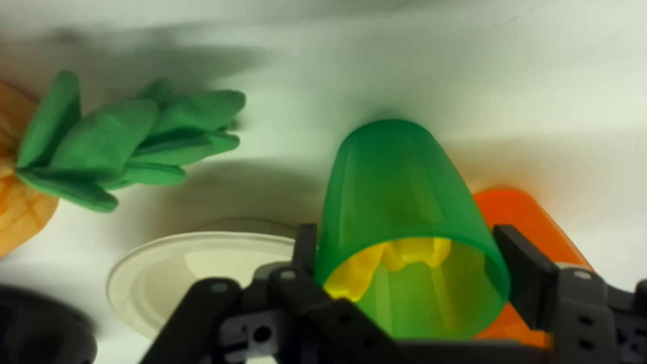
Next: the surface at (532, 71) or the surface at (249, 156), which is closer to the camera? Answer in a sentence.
Of the surface at (532, 71) and the surface at (249, 156), the camera is closer to the surface at (532, 71).

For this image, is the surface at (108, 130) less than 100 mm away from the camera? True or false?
false

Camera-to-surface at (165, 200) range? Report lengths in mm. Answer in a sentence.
The distance between the lens and the surface at (165, 200) is 233 mm.

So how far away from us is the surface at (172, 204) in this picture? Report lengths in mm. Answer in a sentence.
The range from the camera to the surface at (172, 204) is 236 mm.

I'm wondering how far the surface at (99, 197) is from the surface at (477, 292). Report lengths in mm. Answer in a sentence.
The actual distance between the surface at (477, 292) and the surface at (99, 197) is close to 142 mm.

